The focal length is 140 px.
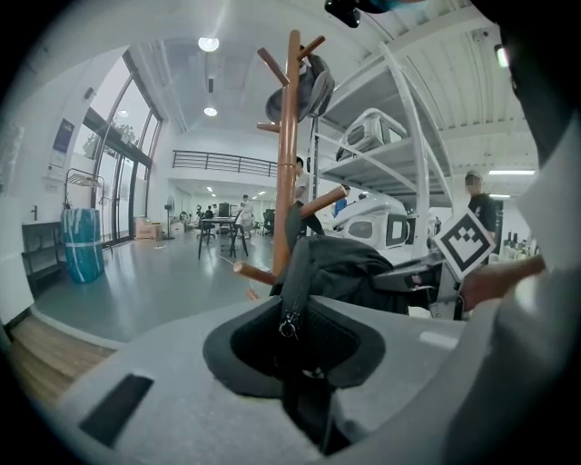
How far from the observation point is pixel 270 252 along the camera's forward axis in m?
3.164

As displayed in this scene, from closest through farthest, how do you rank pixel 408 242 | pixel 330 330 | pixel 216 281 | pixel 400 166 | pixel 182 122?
1. pixel 330 330
2. pixel 400 166
3. pixel 408 242
4. pixel 216 281
5. pixel 182 122

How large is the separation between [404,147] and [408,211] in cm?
43.8

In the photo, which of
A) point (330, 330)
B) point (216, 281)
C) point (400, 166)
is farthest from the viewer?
point (216, 281)

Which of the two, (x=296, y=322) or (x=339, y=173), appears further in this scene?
(x=339, y=173)

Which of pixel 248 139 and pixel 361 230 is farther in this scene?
pixel 248 139

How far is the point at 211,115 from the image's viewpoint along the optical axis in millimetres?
3753

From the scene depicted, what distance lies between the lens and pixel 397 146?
37.4cm

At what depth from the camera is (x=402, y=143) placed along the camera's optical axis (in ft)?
1.151

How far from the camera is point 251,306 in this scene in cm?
8.6

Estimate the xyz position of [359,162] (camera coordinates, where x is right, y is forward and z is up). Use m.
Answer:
(0.321, 0.561, 0.315)

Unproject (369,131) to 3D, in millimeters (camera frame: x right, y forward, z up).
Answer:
(312, 435, 395)

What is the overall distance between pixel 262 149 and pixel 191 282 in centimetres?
587.0

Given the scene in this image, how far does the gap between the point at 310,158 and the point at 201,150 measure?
5883mm

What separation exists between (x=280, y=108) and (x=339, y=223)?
0.586 m

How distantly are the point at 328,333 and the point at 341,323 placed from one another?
15mm

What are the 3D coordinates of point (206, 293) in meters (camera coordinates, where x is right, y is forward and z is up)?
(-0.959, 1.335, -0.731)

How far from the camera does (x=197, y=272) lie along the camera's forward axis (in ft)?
5.920

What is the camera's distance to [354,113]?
672 millimetres

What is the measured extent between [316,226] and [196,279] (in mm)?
2045

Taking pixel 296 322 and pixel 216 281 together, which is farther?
pixel 216 281

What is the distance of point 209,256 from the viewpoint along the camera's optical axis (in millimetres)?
2499

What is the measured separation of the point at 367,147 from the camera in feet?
1.566
